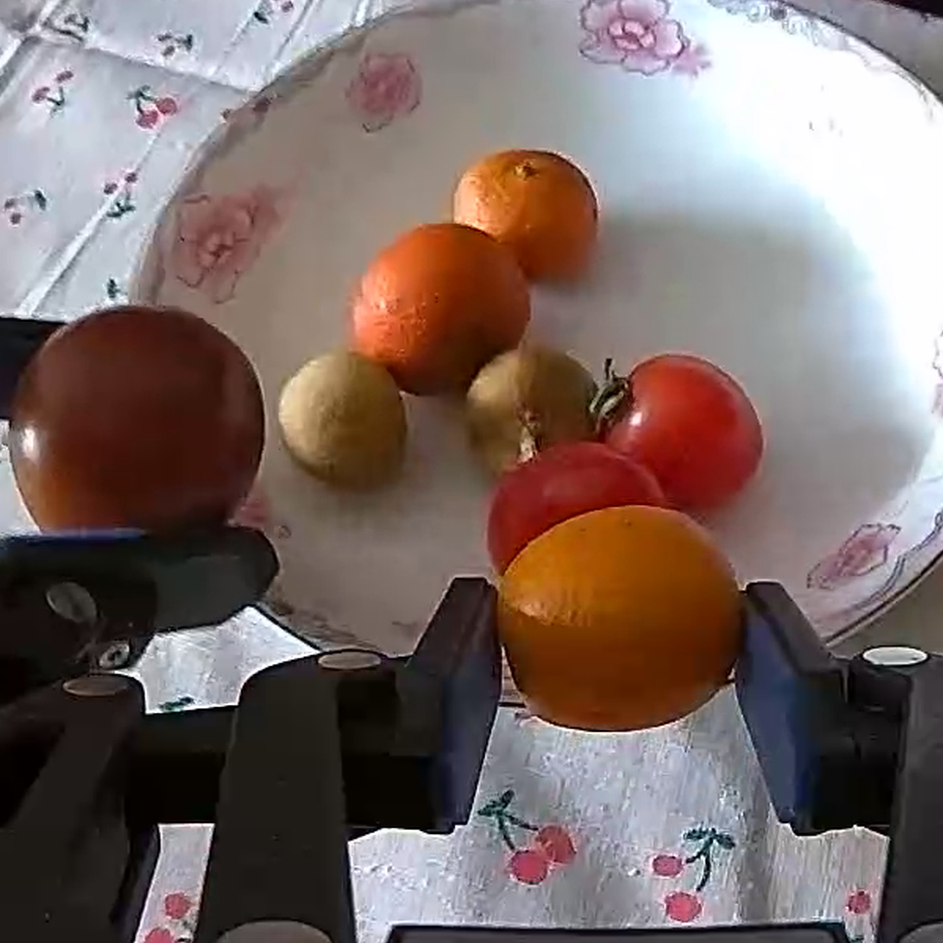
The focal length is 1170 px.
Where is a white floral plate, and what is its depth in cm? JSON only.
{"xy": [806, 221], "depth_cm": 26.5}
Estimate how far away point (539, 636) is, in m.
0.142
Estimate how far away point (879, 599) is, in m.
0.184
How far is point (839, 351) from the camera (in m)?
0.244
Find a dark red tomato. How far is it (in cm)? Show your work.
Pixel: (684, 421)
Edge pixels: (629, 374), (746, 483)
Size in the image = √((746 - 629)² + (483 - 374)²) = 160 px
True size ≈ 2.9 cm
Distance = focal length · true size / size in the image = 1170 · 2.9 / 160 = 21.2 cm
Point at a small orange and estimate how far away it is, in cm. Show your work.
Pixel: (622, 605)
Edge pixels: (619, 507), (619, 729)
Size in the image = 729 - 507 = 222 px
True size ≈ 2.8 cm
Distance = focal length · true size / size in the image = 1170 · 2.8 / 222 = 14.8 cm
